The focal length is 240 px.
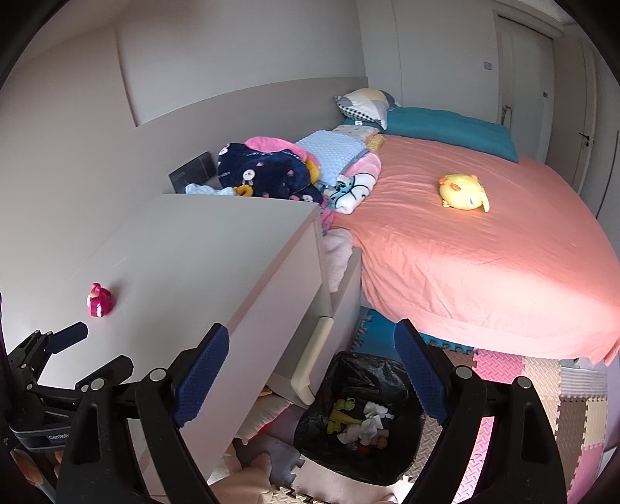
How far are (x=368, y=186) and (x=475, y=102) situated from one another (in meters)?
2.317

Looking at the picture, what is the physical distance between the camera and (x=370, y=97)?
1.439m

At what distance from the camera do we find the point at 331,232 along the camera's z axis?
0.735 metres

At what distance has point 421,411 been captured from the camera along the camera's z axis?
1.750ft

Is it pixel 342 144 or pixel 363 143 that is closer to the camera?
pixel 342 144

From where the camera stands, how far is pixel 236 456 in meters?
0.591

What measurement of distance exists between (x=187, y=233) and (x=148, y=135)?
0.380m

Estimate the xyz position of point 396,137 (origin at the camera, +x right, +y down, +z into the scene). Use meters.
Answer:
(0.610, -0.889, 1.460)

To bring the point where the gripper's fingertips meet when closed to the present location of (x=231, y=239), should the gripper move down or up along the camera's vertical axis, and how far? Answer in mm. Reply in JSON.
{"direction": "up", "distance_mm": 71}

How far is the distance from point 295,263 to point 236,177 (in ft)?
1.380

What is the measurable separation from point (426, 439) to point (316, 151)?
115.7 cm

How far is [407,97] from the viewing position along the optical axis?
6.670 ft

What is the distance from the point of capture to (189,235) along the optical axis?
0.369 m

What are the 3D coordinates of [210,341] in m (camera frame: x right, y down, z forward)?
(-0.044, 0.035, 0.094)

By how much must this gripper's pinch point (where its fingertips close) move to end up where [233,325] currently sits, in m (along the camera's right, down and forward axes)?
(-0.084, 0.031, 0.112)

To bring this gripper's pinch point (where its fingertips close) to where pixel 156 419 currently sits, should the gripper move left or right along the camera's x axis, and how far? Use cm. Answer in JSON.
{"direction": "left", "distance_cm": 4.8}

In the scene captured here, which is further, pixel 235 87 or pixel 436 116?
pixel 436 116

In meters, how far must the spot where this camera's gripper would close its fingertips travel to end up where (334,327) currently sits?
0.522

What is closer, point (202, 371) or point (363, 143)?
point (202, 371)

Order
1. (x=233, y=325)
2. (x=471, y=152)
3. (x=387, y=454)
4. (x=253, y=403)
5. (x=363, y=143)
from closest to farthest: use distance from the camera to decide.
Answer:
(x=233, y=325) → (x=253, y=403) → (x=387, y=454) → (x=363, y=143) → (x=471, y=152)

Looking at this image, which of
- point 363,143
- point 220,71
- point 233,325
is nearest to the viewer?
point 233,325

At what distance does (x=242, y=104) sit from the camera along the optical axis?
73.5cm

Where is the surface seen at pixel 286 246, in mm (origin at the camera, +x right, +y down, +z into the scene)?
(-32, -21, 316)

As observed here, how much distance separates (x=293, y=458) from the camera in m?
0.641

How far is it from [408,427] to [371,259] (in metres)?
0.556

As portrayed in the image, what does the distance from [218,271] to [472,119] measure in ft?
6.614

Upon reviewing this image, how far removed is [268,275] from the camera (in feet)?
0.947
